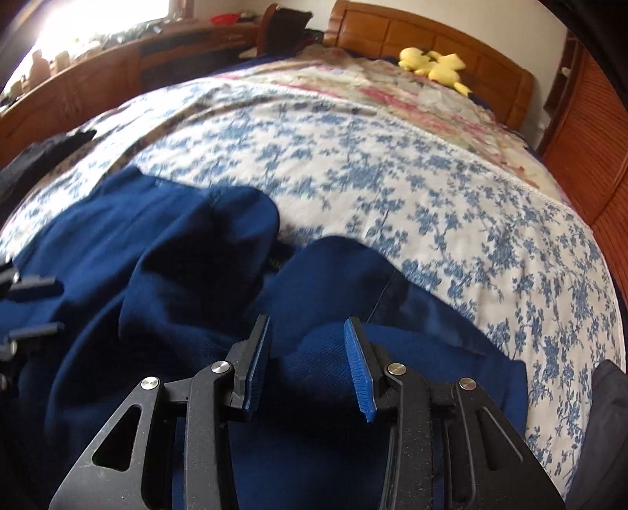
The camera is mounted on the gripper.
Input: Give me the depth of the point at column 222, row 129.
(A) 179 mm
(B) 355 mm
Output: B
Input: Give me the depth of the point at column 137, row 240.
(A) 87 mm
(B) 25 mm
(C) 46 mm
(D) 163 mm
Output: D
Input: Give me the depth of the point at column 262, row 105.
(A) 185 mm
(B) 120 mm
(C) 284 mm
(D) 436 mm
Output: D
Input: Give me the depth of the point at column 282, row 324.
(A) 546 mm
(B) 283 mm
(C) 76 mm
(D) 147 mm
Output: D
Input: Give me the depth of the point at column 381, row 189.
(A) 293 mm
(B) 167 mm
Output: A
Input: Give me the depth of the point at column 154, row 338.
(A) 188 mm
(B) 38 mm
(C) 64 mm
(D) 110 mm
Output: D
